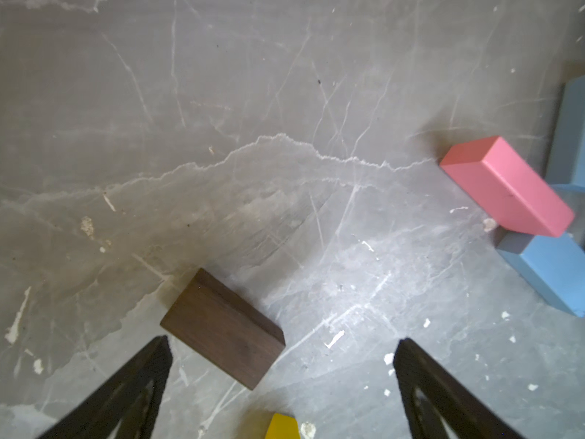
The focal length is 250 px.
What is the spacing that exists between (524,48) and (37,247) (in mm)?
293

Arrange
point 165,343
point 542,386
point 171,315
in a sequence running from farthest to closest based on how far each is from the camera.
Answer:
1. point 542,386
2. point 171,315
3. point 165,343

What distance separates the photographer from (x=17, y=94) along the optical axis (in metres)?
0.110

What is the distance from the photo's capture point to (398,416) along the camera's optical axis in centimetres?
16.5

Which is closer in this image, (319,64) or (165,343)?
(165,343)

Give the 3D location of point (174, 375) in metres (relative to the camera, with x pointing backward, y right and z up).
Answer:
(-0.137, -0.067, -0.083)

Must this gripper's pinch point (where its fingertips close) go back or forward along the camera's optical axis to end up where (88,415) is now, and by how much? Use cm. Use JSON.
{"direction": "back", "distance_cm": 3.6}

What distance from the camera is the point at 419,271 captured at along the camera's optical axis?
6.16 inches

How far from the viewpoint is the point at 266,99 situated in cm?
13.0

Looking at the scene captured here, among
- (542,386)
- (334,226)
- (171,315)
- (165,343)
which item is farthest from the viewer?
(542,386)

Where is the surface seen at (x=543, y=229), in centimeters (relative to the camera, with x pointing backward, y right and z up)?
(-13.8, 13.2, -0.5)

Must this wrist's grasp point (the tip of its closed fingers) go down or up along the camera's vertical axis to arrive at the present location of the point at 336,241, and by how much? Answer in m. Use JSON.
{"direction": "up", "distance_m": 0.036}

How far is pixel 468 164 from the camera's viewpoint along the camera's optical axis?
0.132 meters

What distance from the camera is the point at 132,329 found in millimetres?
131

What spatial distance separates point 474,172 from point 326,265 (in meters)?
0.091

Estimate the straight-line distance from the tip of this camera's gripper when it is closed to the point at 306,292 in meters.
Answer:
0.051

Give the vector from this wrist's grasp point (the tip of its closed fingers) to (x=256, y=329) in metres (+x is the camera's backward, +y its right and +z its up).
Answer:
(-0.031, -0.013, -0.005)

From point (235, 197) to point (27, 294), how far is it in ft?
0.383

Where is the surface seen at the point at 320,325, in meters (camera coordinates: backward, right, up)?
(-0.149, 0.016, -0.059)

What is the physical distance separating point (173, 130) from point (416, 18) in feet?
0.481

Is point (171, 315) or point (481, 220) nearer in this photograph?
point (171, 315)

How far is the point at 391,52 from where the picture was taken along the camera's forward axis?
139 mm

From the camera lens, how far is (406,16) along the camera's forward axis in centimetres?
13.8

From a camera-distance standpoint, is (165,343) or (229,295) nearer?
(165,343)

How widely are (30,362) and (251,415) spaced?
0.400 feet

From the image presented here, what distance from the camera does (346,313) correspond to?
15.1cm

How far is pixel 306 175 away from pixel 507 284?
0.486ft
